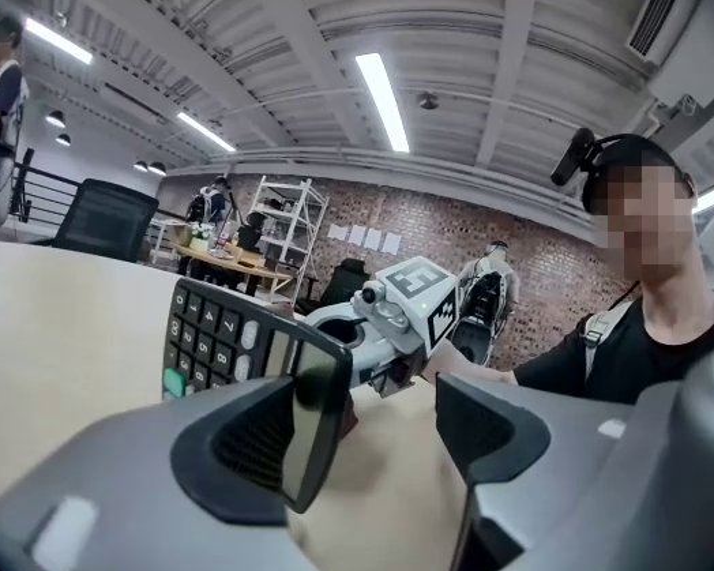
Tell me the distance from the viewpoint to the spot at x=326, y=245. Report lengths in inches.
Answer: About 127.9 in from the camera.
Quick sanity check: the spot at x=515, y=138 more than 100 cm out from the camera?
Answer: yep
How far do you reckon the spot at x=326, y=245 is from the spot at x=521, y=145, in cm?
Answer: Straight line: 309.1 cm.
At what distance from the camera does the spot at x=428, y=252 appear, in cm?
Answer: The depth is 276.0 cm.
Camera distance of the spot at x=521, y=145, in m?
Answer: Roughly 1.764 m.
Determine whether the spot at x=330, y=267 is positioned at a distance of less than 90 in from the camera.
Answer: nope
